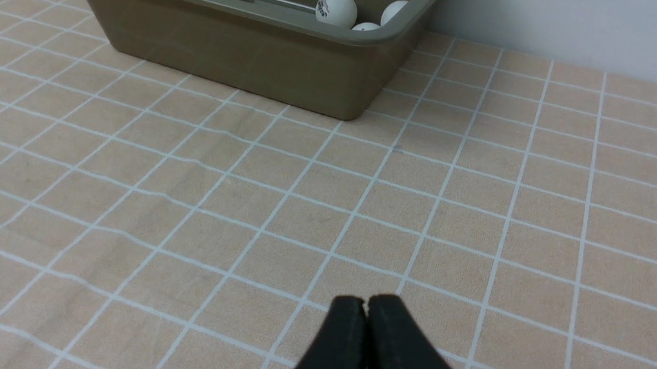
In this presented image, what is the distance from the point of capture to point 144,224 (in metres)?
0.376

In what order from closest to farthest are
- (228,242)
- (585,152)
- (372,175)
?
1. (228,242)
2. (372,175)
3. (585,152)

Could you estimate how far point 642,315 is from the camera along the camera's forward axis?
1.088 ft

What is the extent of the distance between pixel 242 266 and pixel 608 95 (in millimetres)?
365

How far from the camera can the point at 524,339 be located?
1.042ft

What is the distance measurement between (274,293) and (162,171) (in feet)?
0.449

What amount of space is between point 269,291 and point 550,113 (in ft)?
0.967

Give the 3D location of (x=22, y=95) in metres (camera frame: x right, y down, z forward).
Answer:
(-0.244, -0.072, 0.481)

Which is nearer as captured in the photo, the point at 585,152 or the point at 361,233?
the point at 361,233

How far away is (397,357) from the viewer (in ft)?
0.291

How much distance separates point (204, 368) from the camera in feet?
0.985

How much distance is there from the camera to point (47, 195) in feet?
1.290

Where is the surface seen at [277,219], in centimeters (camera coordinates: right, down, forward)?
(-3.3, 2.3, 38.3)

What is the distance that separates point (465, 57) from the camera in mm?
558

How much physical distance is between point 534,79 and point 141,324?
397 millimetres

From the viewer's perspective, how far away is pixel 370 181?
1.361 ft

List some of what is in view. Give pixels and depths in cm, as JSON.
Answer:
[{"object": "box", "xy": [233, 48], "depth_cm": 45.5}]

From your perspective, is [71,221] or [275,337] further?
[71,221]
